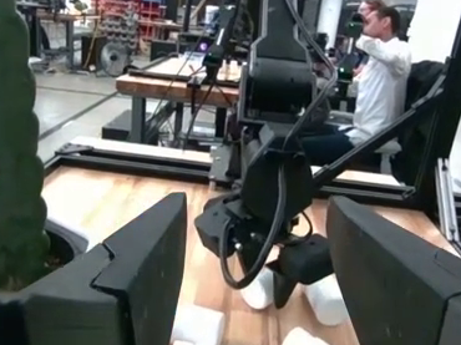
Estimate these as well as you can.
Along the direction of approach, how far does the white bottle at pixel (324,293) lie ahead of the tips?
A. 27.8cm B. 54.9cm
A. 27.8cm
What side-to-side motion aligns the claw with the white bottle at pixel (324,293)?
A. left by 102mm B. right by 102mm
B. right by 102mm
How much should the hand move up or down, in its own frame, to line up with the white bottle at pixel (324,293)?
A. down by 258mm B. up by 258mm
A. down by 258mm
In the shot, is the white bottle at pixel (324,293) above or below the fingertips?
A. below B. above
A. below
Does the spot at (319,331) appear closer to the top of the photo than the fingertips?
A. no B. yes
A. no
